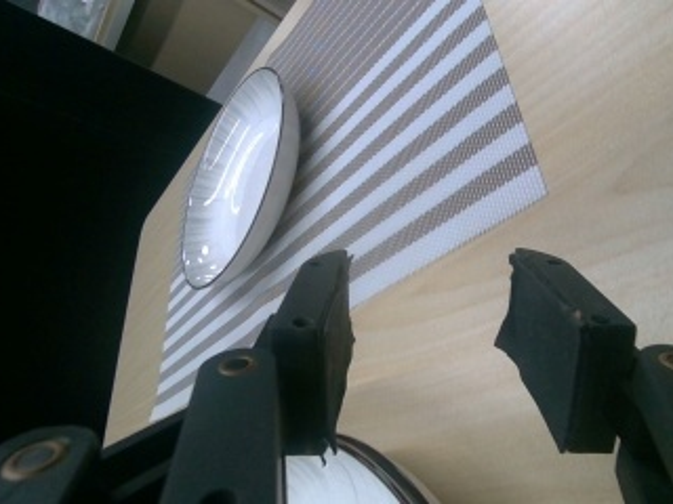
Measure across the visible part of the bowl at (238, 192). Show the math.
Real size: about 17.0 cm
Opposite edges: (207, 285), (277, 76)
Size in the image = sqrt((277 - 207)^2 + (285 - 76)^2) = 220 px
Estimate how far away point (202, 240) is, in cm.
39.7
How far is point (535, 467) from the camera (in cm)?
15.2
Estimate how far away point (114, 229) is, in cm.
144.7
